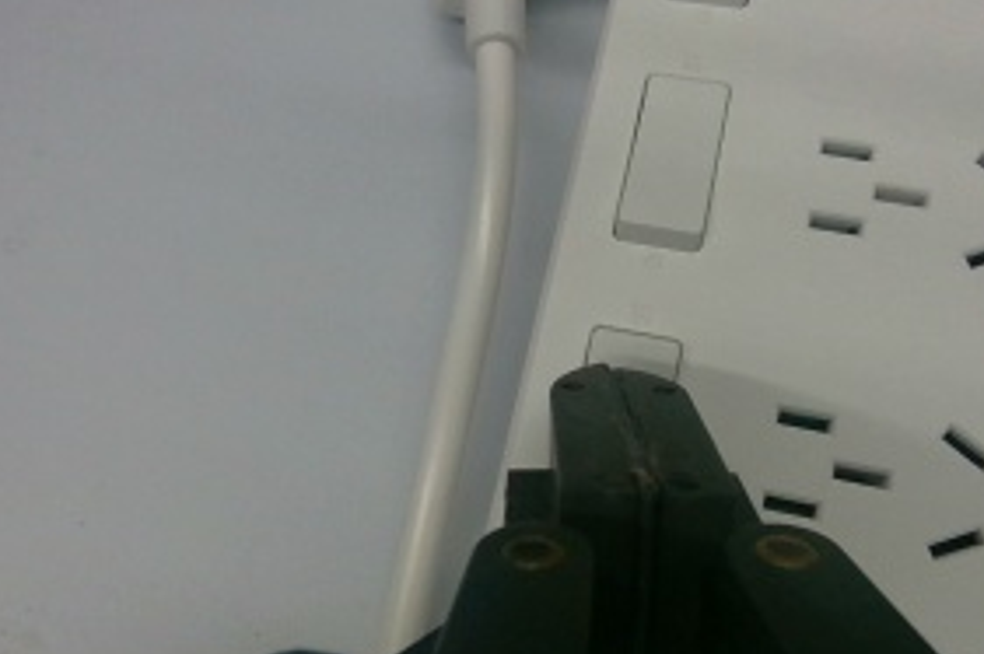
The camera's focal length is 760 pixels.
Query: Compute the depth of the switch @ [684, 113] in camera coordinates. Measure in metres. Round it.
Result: Roughly 0.12 m.
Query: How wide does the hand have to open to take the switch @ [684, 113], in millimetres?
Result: Roughly 13 mm.
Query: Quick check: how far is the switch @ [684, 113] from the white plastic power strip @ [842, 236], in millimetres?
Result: Roughly 32 mm.
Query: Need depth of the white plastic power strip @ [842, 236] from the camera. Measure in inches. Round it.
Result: Roughly 5 in.
